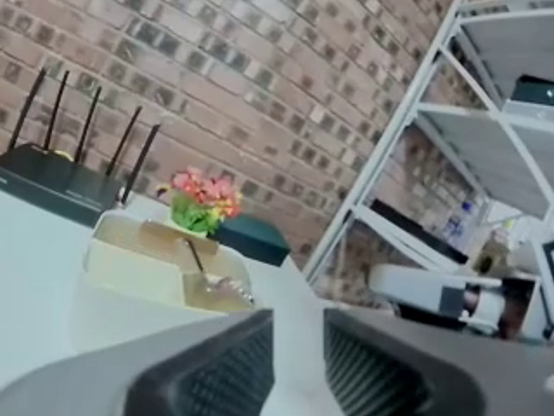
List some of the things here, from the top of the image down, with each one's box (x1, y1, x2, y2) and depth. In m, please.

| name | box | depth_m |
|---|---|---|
| beige open box | [71, 211, 254, 350] | 0.225 |
| dark green box | [213, 215, 291, 267] | 0.673 |

